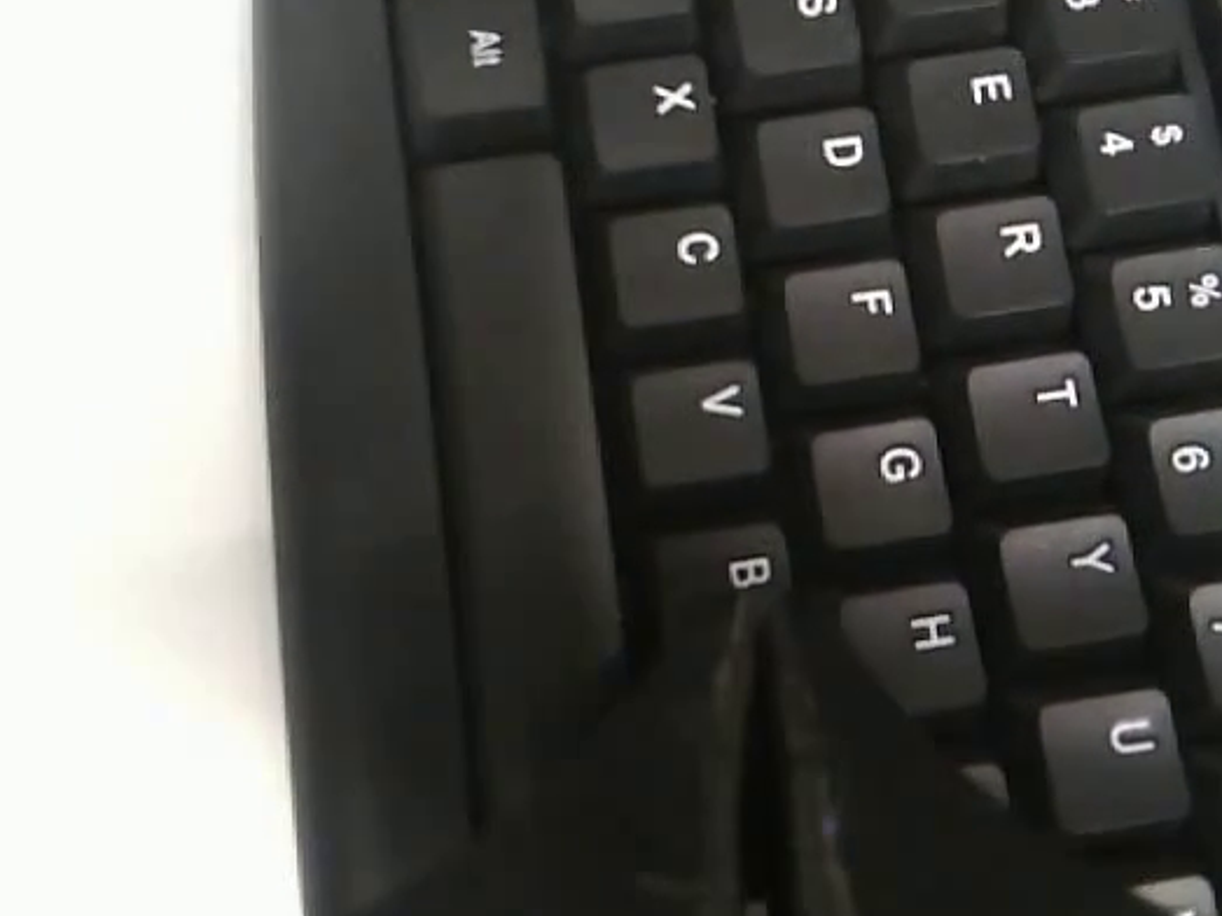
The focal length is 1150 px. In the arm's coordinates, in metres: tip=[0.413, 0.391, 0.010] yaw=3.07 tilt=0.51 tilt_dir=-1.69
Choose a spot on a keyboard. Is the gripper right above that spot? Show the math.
Keyboard: at (938, 253)
Spot straight below the gripper: (759, 735)
Error right in the image ≈ 0.019 m
Error up in the image ≈ 0.054 m
Image right, in the arm's axes = (cos(yaw), sin(yaw)) = (cos(3.07), sin(3.07)) = (-0.997, 0.072)
Image up, in the arm's axes = (-sin(yaw), cos(yaw)) = (-0.072, -0.997)
Move = error right * image right + error up * image up = 0.019 * (-0.997, 0.072) + 0.054 * (-0.072, -0.997) = (-0.023, -0.052) m
Goal = tip + move = (0.413, 0.391) + (-0.023, -0.052) = (0.390, 0.339) m
Length of the move = sqrt((-0.023)^2 + (-0.052)^2) = 0.057 m
Lined up (within 0.02 m)? 0.057 >= 0.02, so no
